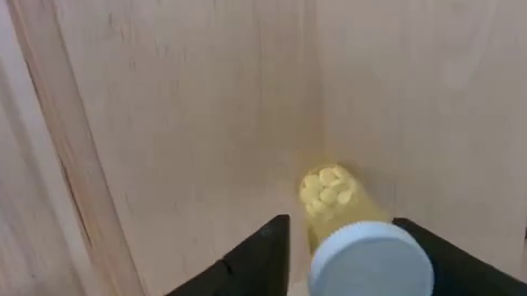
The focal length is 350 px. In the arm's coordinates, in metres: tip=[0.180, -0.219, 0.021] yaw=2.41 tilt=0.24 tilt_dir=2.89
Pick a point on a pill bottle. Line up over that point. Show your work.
Pill bottle: at (343, 211)
Spot straight below the gripper: (346, 236)
Gap right in the picture ≈ 0.003 m
Gap up in the picture ≈ 0.003 m
Picture right, in the arm's axes = (cos(yaw), sin(yaw)) = (cos(2.41), sin(2.41)) = (-0.744, 0.668)
Picture up, in the arm's axes = (-sin(yaw), cos(yaw)) = (-0.668, -0.744)
Move = gap right * picture right + gap up * picture up = 0.003 * (-0.744, 0.668) + 0.003 * (-0.668, -0.744) = (-0.004, 0.000) m
Target = tip + move = (0.180, -0.219) + (-0.004, 0.000) = (0.176, -0.219) m
Distance to move = sqrt((-0.004)^2 + 0.000^2) = 0.004 m
Lined up already (within 0.02 m)? 0.004 < 0.02, so yes
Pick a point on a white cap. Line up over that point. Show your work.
White cap: at (371, 279)
Spot straight below the gripper: (346, 236)
Gap right in the picture ≈ -0.004 m
Gap up in the picture ≈ 0.004 m
Picture right, in the arm's axes = (cos(yaw), sin(yaw)) = (cos(2.41), sin(2.41)) = (-0.744, 0.668)
Picture up, in the arm's axes = (-sin(yaw), cos(yaw)) = (-0.668, -0.744)
Move = gap right * picture right + gap up * picture up = -0.004 * (-0.744, 0.668) + 0.004 * (-0.668, -0.744) = (0.000, -0.006) m
Target = tip + move = (0.180, -0.219) + (0.000, -0.006) = (0.180, -0.225) m
Distance to move = sqrt(0.000^2 + (-0.006)^2) = 0.006 m
Lined up already (within 0.02 m)? 0.006 < 0.02, so yes
